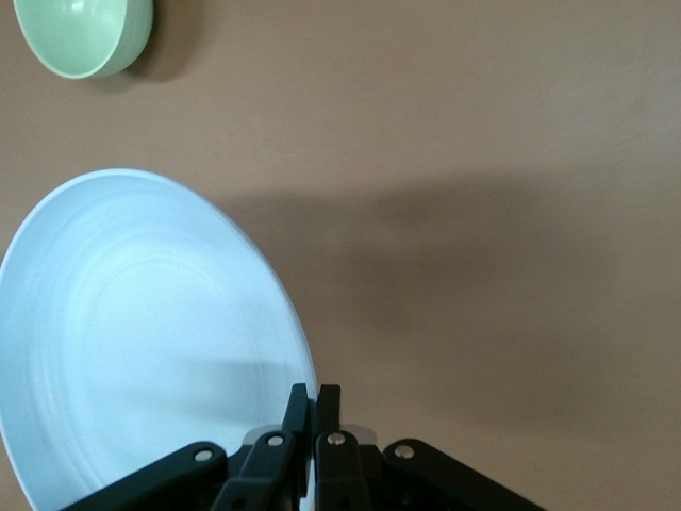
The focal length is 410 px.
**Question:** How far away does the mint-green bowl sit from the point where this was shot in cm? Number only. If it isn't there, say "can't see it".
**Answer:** 38.8

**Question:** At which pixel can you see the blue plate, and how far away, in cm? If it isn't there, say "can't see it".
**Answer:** <138, 330>, 20.0 cm

